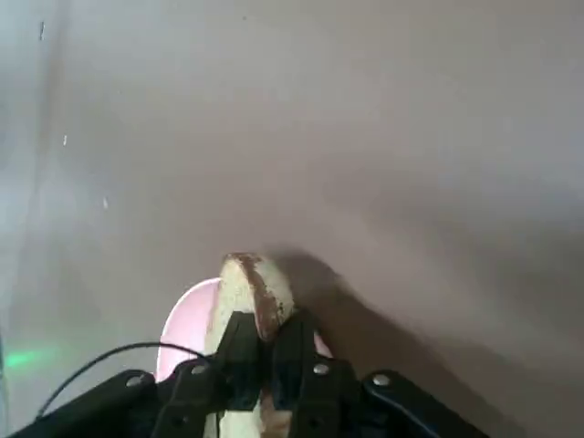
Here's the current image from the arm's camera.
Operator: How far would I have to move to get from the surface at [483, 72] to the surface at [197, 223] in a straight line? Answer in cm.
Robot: 23.7 cm
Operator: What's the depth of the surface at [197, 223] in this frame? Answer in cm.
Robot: 31.0 cm
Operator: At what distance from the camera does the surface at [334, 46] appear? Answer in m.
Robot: 0.219 m
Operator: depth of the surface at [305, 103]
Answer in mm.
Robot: 234 mm
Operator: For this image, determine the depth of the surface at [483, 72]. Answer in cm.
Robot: 16.6 cm
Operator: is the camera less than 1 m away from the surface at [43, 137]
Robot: yes
